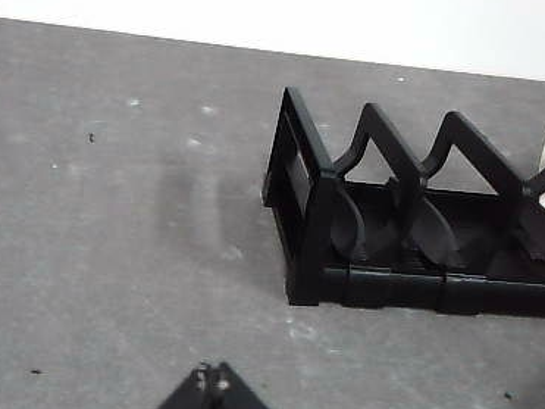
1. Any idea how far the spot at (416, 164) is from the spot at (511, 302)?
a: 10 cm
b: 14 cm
a
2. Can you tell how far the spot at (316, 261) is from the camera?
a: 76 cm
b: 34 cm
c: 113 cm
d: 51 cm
b
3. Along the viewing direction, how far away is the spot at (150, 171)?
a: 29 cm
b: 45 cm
b
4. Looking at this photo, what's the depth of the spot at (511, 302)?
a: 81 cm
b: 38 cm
b
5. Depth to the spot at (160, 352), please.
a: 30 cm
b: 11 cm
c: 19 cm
a
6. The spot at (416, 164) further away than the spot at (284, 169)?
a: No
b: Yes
a
